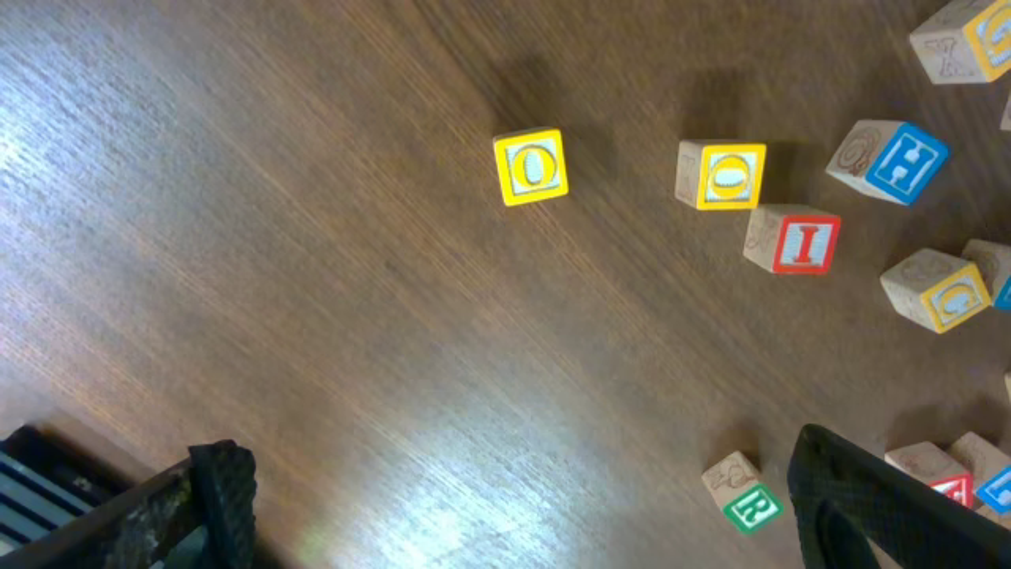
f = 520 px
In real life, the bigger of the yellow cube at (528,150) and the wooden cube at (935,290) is the wooden cube.
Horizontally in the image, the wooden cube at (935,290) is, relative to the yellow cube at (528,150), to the right.
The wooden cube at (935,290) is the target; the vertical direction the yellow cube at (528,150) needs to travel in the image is down.
